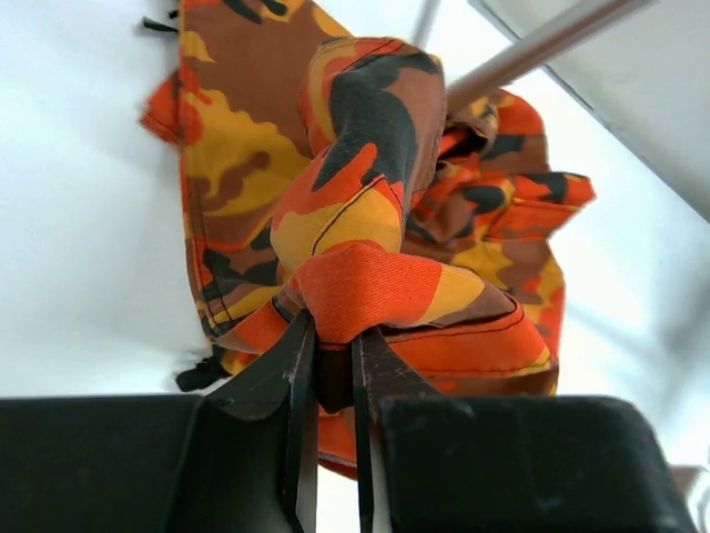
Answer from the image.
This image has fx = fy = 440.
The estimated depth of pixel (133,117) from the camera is 35.0 cm.
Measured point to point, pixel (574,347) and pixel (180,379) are 47.0 cm apart.
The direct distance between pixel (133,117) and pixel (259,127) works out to 10.1 cm.
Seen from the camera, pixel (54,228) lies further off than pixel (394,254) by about 19.8 cm.
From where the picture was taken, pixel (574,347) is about 55.6 cm away.
